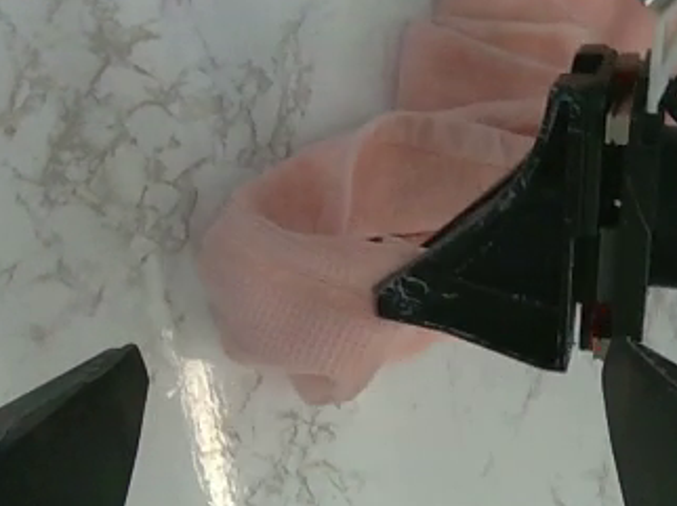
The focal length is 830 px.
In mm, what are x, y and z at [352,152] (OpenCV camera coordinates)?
(7, -47, 386)

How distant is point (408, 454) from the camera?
447 mm

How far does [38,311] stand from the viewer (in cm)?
36.9

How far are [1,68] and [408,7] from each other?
22.2 centimetres

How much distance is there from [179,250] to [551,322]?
193mm

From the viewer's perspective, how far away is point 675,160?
0.836 feet

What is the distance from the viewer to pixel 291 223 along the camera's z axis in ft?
1.261

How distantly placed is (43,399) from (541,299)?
197mm

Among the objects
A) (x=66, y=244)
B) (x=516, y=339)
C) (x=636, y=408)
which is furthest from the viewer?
(x=66, y=244)

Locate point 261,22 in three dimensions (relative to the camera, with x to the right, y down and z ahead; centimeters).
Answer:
(-3.9, -11.9, 42.8)

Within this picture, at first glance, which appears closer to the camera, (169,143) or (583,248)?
(583,248)

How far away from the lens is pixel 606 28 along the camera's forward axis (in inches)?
21.09

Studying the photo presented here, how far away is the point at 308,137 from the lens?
435mm

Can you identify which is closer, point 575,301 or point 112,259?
point 575,301

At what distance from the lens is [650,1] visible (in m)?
0.239

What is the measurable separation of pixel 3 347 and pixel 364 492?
19.4cm

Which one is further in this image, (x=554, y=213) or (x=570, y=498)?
(x=570, y=498)

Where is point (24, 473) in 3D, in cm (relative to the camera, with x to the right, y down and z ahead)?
(-3.9, 2.7, 10.3)

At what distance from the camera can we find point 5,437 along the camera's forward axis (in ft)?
0.333

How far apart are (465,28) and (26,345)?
0.286 m

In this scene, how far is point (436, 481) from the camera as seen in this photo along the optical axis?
454 mm

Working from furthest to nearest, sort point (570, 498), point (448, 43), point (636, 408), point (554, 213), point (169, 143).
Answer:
point (570, 498) > point (448, 43) > point (169, 143) > point (554, 213) > point (636, 408)

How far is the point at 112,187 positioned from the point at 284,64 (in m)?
0.112
